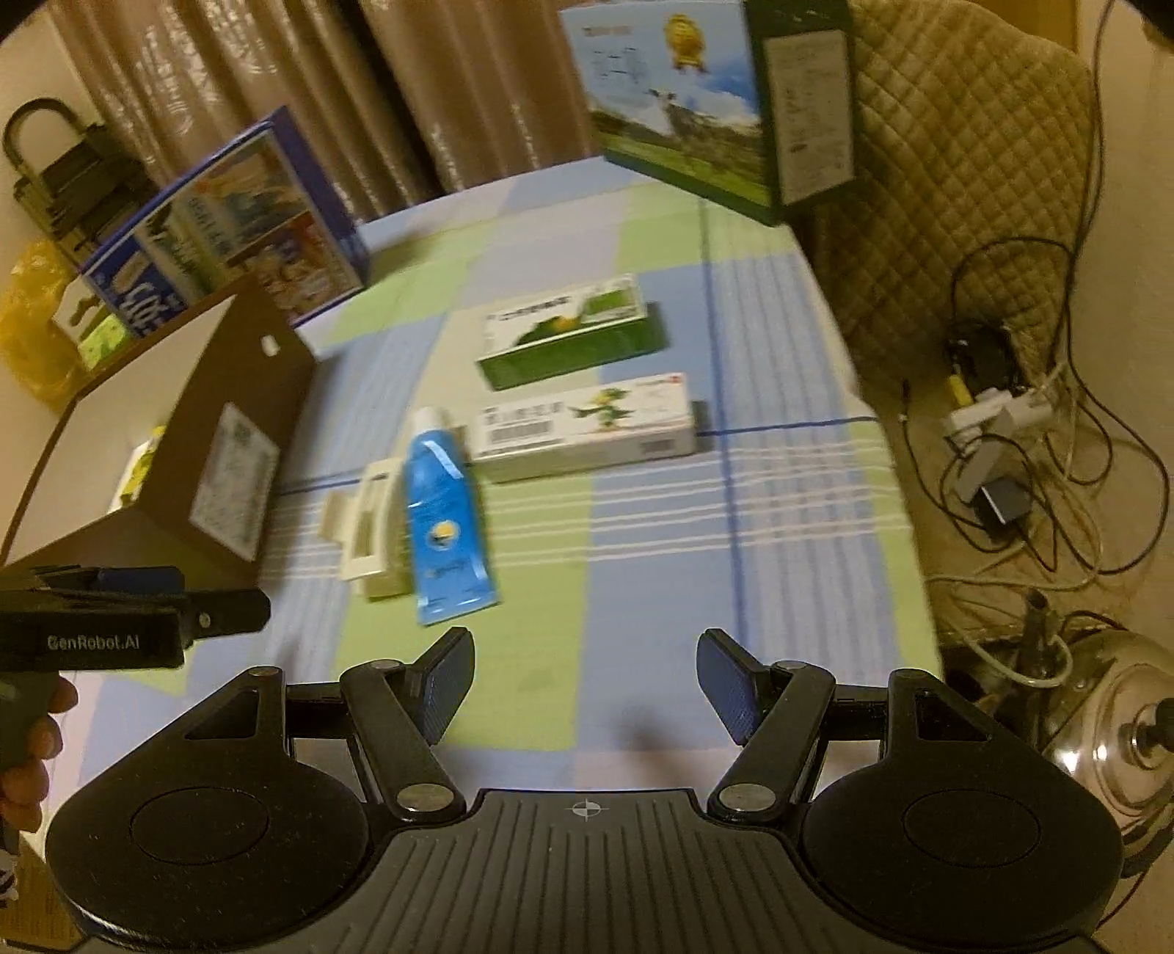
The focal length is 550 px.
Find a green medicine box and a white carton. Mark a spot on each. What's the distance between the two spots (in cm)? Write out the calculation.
Green medicine box: pixel (585, 326), depth ≈ 34.4 cm
White carton: pixel (642, 419), depth ≈ 29.6 cm
Gap across the image ≈ 7.6 cm
Depth gap = 34.4 − 29.6 = 4.8 cm
Straight-line distance = √(gap across the image² + depth gap²) = √(7.6² + 4.8²) = 9.0 cm
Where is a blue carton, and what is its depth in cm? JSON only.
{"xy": [258, 210], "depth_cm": 41.5}
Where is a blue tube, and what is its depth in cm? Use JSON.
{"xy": [454, 584], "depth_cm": 29.5}
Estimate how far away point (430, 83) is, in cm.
114.4
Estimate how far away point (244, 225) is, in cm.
42.2
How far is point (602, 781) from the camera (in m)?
0.220
